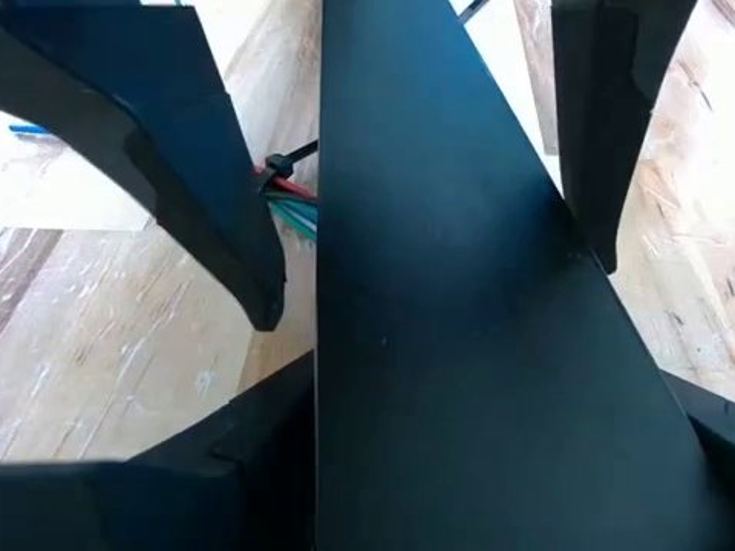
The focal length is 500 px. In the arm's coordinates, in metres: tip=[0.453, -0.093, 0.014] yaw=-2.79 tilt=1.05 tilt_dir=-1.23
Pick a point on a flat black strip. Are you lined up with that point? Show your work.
Flat black strip: pixel (449, 306)
Going straight down, the gripper lands at: (467, 366)
Error right in the picture ≈ -0.007 m
Error up in the picture ≈ -0.006 m, ignoring height (the point only appears above the landing spot because of the viewpoint)
Picture right, in the arm's axes = (cos(yaw), sin(yaw)) = (cos(-2.79), sin(-2.79)) = (-0.939, -0.344)
Picture up, in the arm's axes = (-sin(yaw), cos(yaw)) = (0.344, -0.939)
Move = error right × picture right + error up × picture up = -0.007 × (-0.939, -0.344) + (-0.006) × (0.344, -0.939) = (0.005, 0.008) m
Goal = tip + move = (0.453, -0.093) + (0.005, 0.008) = (0.458, -0.085) m
Distance to move = √(0.005² + 0.008²) = 0.009 m
Lined up (within 0.02 m)? 0.009 < 0.02, so yes
